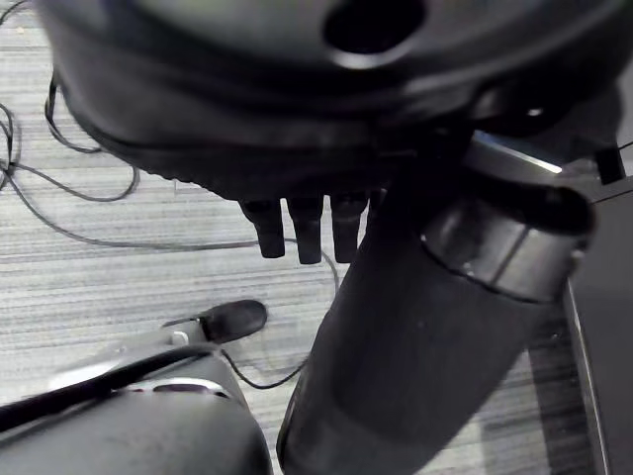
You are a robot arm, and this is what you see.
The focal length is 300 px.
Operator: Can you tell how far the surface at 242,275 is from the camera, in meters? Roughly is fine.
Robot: Maybe 0.61 m.
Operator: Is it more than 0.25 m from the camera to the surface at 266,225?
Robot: no
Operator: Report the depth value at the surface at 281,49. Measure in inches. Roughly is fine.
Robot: Approximately 2 in.
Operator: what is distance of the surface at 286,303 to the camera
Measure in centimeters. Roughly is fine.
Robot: Roughly 61 cm from the viewpoint.
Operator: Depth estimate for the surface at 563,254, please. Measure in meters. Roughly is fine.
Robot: Approximately 0.04 m.
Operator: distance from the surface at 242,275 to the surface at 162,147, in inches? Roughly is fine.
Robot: roughly 22 in
